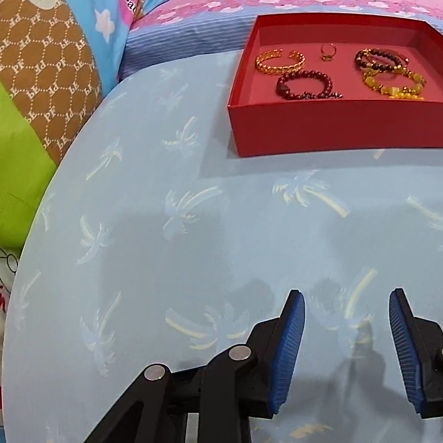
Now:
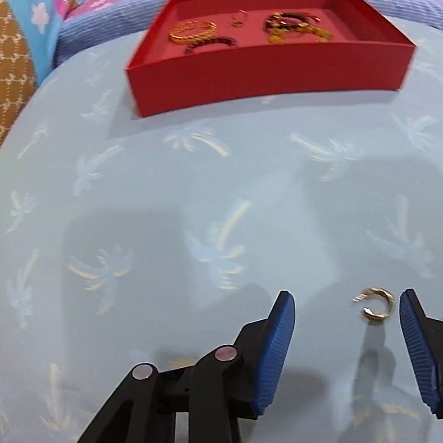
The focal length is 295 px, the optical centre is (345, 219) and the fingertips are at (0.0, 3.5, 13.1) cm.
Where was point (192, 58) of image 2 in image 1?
[300, 105]
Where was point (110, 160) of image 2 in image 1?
[208, 203]
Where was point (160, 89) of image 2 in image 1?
[263, 132]
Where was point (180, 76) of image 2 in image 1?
[286, 121]
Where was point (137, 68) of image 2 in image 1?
[240, 108]
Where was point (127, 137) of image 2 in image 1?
[225, 178]
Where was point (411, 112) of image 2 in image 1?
out of view
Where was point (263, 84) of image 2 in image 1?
[371, 137]
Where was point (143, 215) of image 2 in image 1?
[258, 274]
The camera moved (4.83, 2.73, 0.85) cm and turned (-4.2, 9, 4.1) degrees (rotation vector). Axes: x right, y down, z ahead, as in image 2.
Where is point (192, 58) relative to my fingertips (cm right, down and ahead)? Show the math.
Same point in image 1: (300, 105)
Lens distortion: too large to triangulate
Depth by eye ≈ 16.9 cm
Right of the camera ≈ -11.0 cm
Down from the camera ≈ -11.6 cm
Offset = (right, down, depth) - fingertips = (-11.0, -11.6, 16.9) - (0.0, 3.5, 13.1) = (-11.0, -15.1, 3.8) cm
Between the fingers? no
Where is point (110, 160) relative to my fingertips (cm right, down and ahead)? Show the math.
Same point in image 1: (208, 203)
Lens distortion: too large to triangulate
Depth by eye ≈ 16.5 cm
Right of the camera ≈ -17.4 cm
Down from the camera ≈ -4.4 cm
Offset = (right, down, depth) - fingertips = (-17.4, -4.4, 16.5) - (0.0, 3.5, 13.1) = (-17.4, -7.9, 3.4) cm
Between the fingers? no
